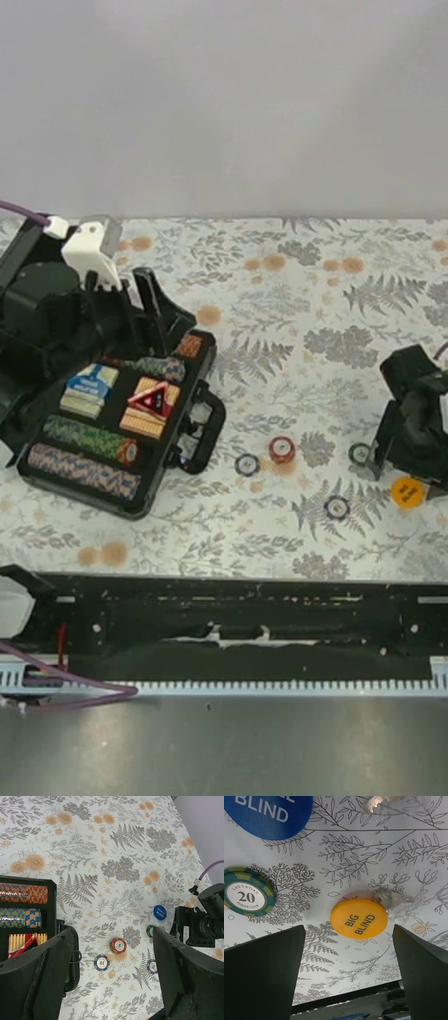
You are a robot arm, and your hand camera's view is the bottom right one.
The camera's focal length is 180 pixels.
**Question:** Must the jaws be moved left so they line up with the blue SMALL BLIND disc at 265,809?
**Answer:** yes

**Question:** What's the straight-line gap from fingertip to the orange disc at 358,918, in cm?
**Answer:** 1.3

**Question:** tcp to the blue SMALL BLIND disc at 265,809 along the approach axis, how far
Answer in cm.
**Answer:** 2.4

